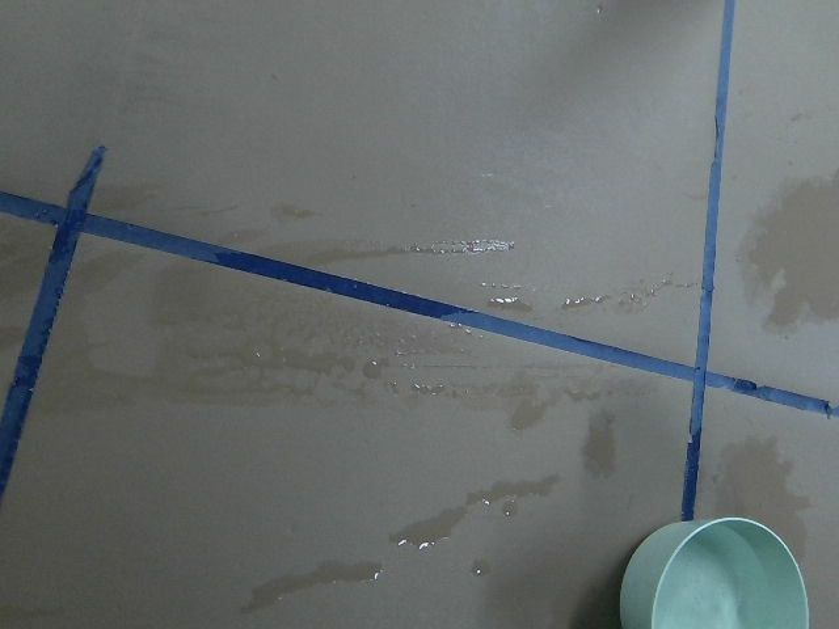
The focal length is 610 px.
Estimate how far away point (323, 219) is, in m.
0.344
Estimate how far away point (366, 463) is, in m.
0.336
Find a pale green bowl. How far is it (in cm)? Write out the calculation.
Position in the image: (724, 573)
Edges: (625, 573), (800, 573)
Size in pixels = 800 − 625 = 175 px
Actual size ≈ 11.1 cm
Distance = focal length × actual size / size in pixels = 610 × 11.1 / 175 = 38.7 cm
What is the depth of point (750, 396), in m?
0.434
